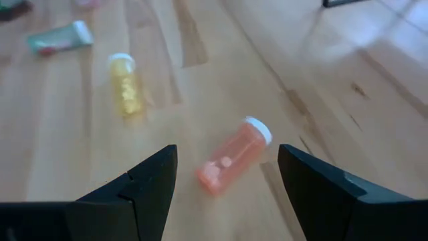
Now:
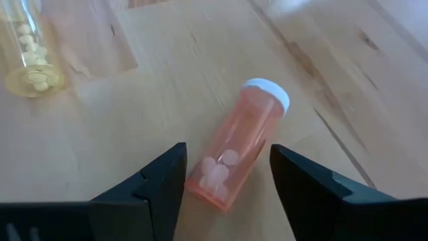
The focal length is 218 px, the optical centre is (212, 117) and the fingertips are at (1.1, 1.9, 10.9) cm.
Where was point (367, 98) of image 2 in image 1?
[347, 132]
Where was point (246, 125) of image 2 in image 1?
[241, 143]
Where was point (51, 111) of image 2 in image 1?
[133, 125]
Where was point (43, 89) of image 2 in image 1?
[130, 112]
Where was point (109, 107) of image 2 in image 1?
[163, 124]
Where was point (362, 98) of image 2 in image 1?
[342, 131]
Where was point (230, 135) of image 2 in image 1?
[227, 148]
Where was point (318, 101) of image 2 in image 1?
[304, 131]
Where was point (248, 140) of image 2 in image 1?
[239, 153]
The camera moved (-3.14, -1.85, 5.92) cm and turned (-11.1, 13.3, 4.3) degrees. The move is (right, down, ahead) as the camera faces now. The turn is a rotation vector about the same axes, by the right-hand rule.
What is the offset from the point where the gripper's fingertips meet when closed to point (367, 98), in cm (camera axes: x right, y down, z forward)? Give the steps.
In image 1: (347, 132)
Lens distortion: small
Without the rotation = (347, 132) rotated by (11.1, -13.3, -4.3) degrees = (285, 83)
Parallax in x = 285 − 367 = -82 px
Pixels from centre = 285 − 212 = 73 px
Depth = (focal length × move right − pixels from centre × move ahead) / parallax = (218 × (-3.14) − 73 × 5.92) / (-82) = (-684.52 − 432.16) / (-82) = -1116.68 / (-82) = 13.6 cm
Right of the camera ≈ 9.8 cm
Down from the camera ≈ -1.2 cm
Offset = (right, down, depth) − fingertips = (9.8, -1.2, 13.6) − (1.1, 1.9, 10.9) = (8.7, -3.1, 2.7) cm
Would the fingertips close on that exact spot? no
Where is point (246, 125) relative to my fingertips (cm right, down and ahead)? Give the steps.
In image 1: (241, 143)
Lens distortion: small
Without the rotation = (241, 143) rotated by (11.1, -13.3, -4.3) degrees = (190, 100)
Parallax in x = 190 − 246 = -56 px
Pixels from centre = 190 − 212 = -22 px
Depth = (focal length × move right − pixels from centre × move ahead) / parallax = (218 × (-3.14) − (-22) × 5.92) / (-56) = (-684.52 − (-130.24)) / (-56) = -554.28 / (-56) = 9.9 cm
Right of the camera = (x − centre x) × depth / focal length = (246 − 212) × 9.9 / 218 = 1.5 cm
Down from the camera = (y − centre y) × depth / focal length = (125 − 117) × 9.9 / 218 = 0.4 cm
Offset = (right, down, depth) − fingertips = (1.5, 0.4, 9.9) − (1.1, 1.9, 10.9) = (0.4, -1.5, -1.0) cm
Would the fingertips close on that exact spot? maybe
